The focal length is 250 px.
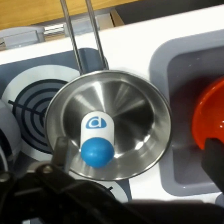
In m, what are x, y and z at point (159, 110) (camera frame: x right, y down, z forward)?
(0.044, -0.001, 0.238)

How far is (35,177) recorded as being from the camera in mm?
109

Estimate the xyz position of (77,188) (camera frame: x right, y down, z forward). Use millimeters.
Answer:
(-13, 29, 93)

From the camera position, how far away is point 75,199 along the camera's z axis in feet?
0.284

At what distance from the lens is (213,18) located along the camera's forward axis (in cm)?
21.7

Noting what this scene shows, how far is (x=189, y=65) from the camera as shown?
0.307m

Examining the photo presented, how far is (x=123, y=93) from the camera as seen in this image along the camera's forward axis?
24.1 cm

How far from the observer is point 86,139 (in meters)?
0.214

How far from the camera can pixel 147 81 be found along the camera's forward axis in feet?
0.698

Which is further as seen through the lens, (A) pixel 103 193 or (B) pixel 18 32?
(B) pixel 18 32

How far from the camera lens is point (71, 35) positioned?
19.5cm

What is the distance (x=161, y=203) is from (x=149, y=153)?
0.162 m

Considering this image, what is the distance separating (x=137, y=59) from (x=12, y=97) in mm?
129

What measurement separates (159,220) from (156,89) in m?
0.144

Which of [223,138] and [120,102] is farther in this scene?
[223,138]

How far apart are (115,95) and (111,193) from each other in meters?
0.133

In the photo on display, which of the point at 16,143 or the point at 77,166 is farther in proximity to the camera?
the point at 77,166
